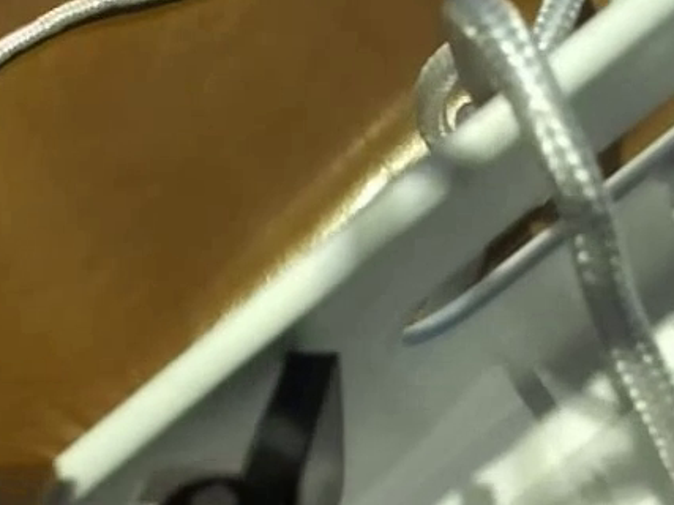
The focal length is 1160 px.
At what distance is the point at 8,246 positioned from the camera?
0.349m

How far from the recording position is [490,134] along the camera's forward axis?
14.4cm

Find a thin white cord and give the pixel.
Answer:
(619, 302)

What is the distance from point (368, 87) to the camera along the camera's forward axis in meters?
0.338

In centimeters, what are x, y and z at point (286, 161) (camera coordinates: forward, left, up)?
(33.8, 1.4, 2.6)

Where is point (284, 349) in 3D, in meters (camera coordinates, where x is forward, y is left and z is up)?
(0.152, 0.007, -0.013)

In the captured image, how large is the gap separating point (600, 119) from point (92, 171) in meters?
0.216

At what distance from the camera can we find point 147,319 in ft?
1.094

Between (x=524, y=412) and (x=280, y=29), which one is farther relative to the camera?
(x=280, y=29)

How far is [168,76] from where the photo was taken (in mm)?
354

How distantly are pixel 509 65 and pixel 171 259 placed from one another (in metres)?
0.209

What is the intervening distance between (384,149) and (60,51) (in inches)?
4.29

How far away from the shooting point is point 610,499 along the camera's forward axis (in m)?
0.288

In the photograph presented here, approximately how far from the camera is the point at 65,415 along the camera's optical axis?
329 millimetres

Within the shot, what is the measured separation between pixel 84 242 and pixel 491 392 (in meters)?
0.133

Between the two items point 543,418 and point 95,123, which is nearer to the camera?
point 543,418

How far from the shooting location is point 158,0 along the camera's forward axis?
36.1cm

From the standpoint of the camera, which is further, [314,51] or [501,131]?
[314,51]
